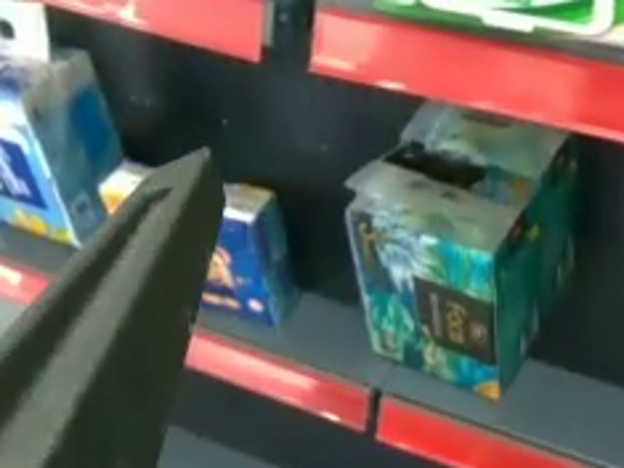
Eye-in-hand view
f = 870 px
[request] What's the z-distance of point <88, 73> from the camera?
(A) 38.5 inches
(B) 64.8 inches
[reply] (A)
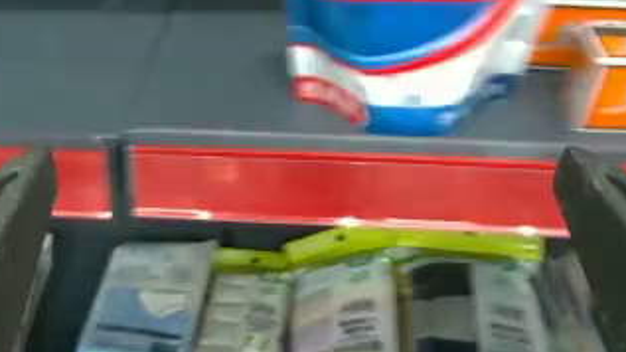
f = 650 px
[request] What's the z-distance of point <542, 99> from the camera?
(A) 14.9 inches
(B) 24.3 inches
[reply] (A)
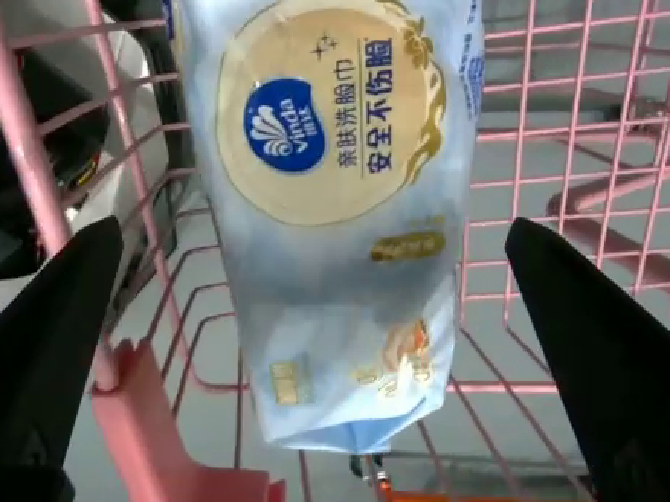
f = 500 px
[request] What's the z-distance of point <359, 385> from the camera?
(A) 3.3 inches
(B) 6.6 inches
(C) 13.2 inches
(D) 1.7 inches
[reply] (B)
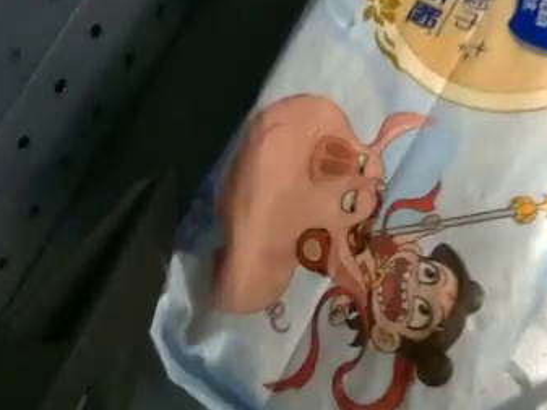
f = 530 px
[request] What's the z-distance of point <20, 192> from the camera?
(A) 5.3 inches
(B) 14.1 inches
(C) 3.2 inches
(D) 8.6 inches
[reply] (D)
